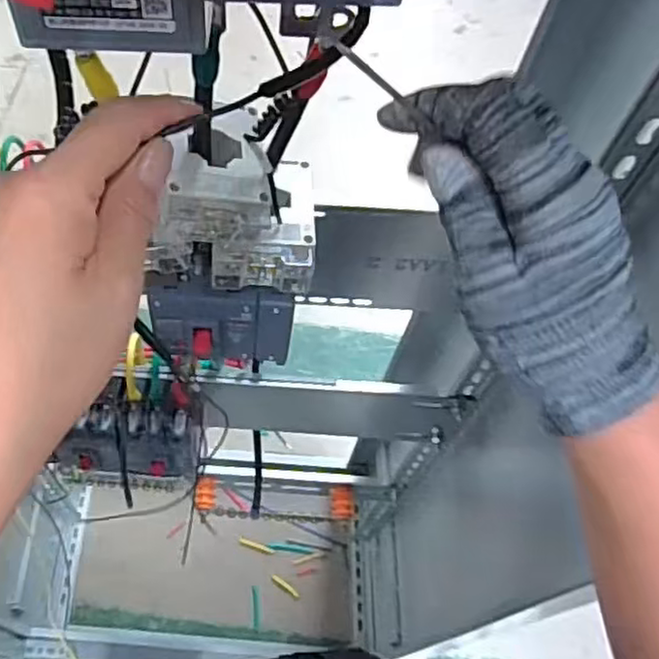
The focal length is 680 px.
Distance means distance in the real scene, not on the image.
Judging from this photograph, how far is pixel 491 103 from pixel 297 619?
1212 mm

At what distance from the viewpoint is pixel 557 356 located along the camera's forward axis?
264mm

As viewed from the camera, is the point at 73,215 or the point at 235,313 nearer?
the point at 73,215

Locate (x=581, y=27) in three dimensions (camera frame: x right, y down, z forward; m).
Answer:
(0.175, -0.215, 0.495)

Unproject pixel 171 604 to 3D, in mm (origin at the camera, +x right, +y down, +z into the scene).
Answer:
(-300, 503, 1273)

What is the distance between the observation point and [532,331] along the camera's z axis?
26.2cm

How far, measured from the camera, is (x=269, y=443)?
4.749 ft

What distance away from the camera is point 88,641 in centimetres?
105.7

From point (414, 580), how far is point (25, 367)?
36.80 inches

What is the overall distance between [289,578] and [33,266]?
1202mm

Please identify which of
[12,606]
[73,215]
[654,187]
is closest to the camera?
[73,215]

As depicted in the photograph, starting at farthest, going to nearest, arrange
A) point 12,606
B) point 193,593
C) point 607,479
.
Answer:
point 193,593 → point 12,606 → point 607,479

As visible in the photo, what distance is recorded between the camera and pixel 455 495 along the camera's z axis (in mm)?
853

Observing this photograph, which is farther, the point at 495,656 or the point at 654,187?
the point at 495,656

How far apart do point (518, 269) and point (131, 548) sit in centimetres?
118.1

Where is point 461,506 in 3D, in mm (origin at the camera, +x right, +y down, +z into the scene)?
(143, 199, 839)

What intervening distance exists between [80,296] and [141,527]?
115.5 cm

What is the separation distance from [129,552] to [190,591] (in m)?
0.133

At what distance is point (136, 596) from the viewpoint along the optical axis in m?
1.262

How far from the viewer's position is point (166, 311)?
1.492 feet

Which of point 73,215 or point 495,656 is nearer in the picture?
point 73,215

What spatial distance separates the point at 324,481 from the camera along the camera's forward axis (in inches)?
38.94

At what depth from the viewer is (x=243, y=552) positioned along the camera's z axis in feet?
4.302
